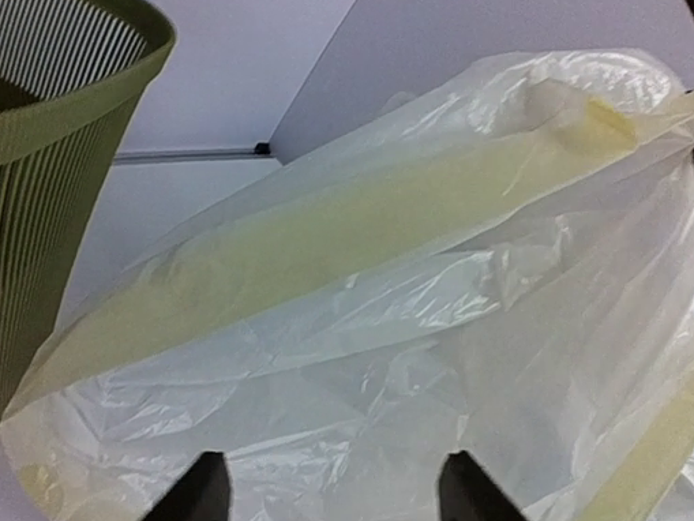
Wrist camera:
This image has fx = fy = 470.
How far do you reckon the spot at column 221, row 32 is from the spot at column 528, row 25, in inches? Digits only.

18.4

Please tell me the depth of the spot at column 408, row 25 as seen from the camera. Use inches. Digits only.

28.2

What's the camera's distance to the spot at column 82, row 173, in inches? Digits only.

7.6

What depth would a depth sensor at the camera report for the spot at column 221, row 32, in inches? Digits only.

24.0

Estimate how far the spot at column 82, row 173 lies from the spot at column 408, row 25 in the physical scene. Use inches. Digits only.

26.6

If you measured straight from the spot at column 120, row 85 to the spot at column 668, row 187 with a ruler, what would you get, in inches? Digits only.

10.7

